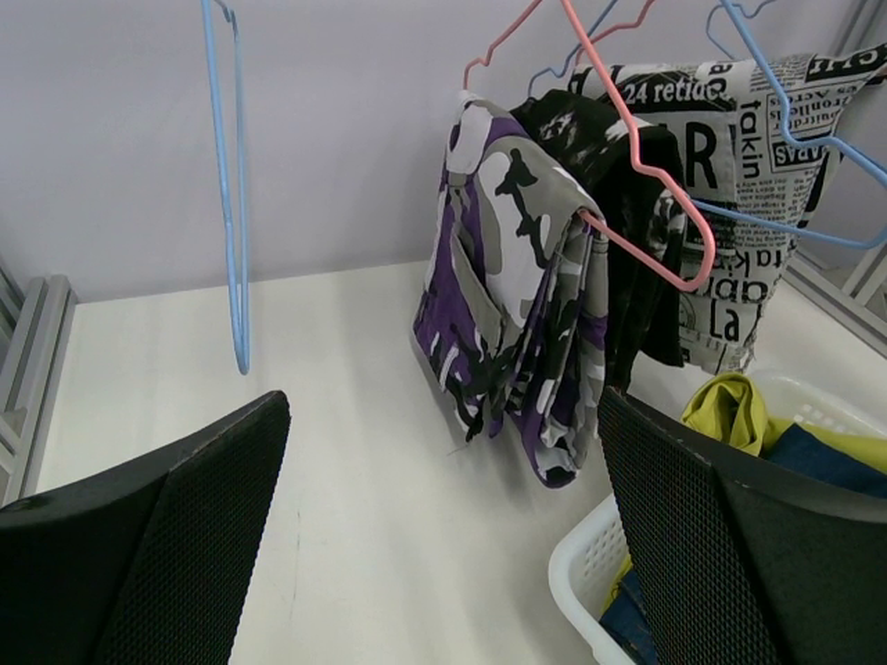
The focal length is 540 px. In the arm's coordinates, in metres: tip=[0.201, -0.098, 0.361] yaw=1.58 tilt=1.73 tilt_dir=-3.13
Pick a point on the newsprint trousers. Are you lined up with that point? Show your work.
Newsprint trousers: at (756, 166)
Spot straight below the gripper: below the picture
Error right in the picture ≈ 0.221 m
Error up in the picture ≈ 0.262 m
Picture right, in the arm's axes = (cos(yaw), sin(yaw)) = (cos(1.58), sin(1.58)) = (-0.009, 1.000)
Picture up, in the arm's axes = (-sin(yaw), cos(yaw)) = (-1.000, -0.009)
Move = error right × picture right + error up × picture up = 0.221 × (-0.009, 1.000) + 0.262 × (-1.000, -0.009) = (-0.264, 0.219) m
New position = tip + move = (0.201, -0.098) + (-0.264, 0.219) = (-0.063, 0.121) m
Distance to move = √((-0.264)² + 0.219²) = 0.343 m
Lined up (within 0.02 m)? 0.343 ≥ 0.02, so no
